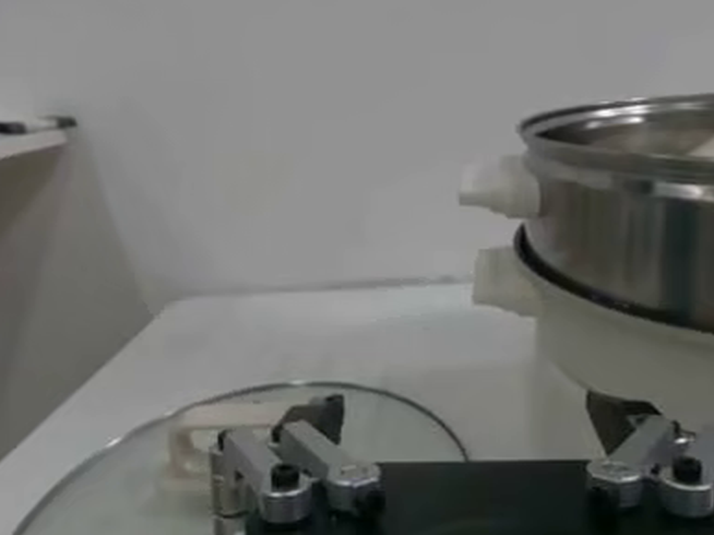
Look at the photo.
Input: Which is closer to where the photo was taken from, the surface at x=548, y=351 or the surface at x=299, y=152?
a: the surface at x=548, y=351 b: the surface at x=299, y=152
Output: a
Input: From the camera, how far is the surface at x=489, y=47?
a: 0.884 metres b: 0.628 metres
Output: b
Input: In terms of distance from the camera, does the surface at x=360, y=377 exceed the surface at x=364, y=133?
a: No b: Yes
Output: a
Input: Tell me how far into the scene the surface at x=2, y=214 sits, measured from the camera.
a: 0.764 metres b: 1.239 metres
Output: a
Input: please estimate depth for the surface at x=491, y=475
a: 0.087 metres b: 0.166 metres
Output: b
